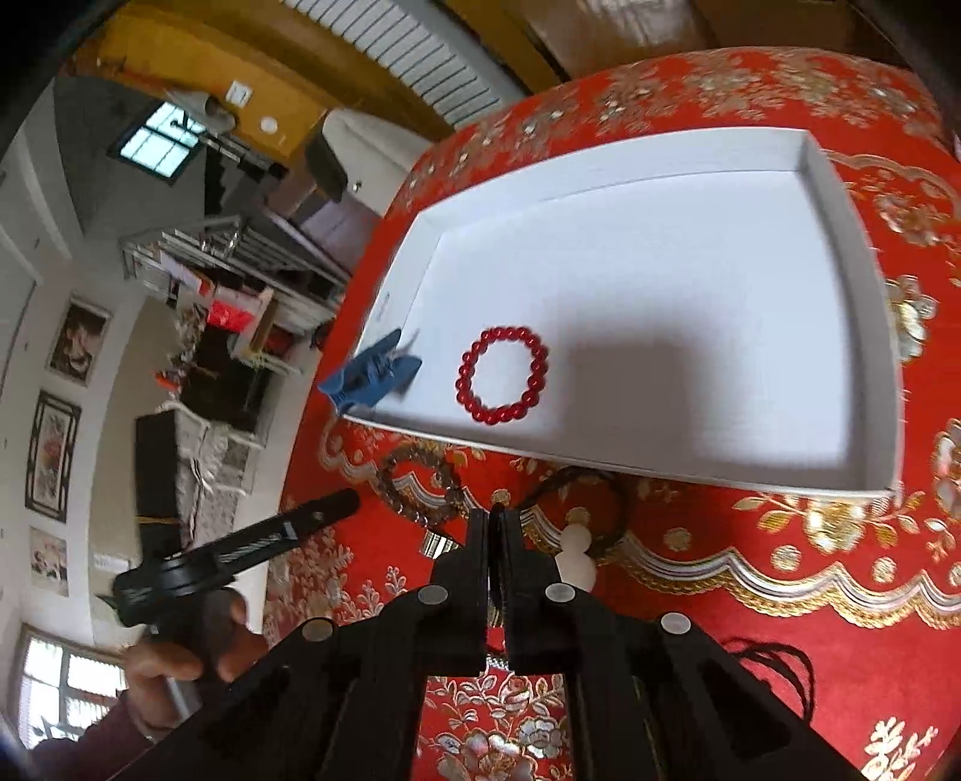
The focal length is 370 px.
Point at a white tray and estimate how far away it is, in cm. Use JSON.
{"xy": [698, 280], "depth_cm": 15.9}
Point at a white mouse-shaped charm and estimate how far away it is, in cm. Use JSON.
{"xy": [578, 571], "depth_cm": 15.4}
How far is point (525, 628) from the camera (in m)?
0.072
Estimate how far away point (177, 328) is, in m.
2.771
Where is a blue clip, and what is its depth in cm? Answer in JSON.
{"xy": [375, 372], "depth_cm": 25.0}
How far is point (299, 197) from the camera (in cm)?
75.1
